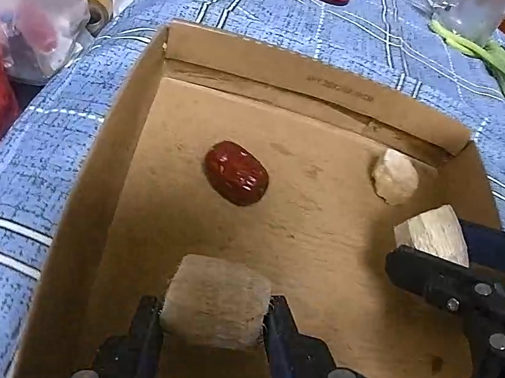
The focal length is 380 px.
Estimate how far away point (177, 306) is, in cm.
10.7
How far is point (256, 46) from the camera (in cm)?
18.2
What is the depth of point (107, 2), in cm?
66.7
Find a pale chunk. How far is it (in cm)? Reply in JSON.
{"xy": [217, 300], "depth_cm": 10.8}
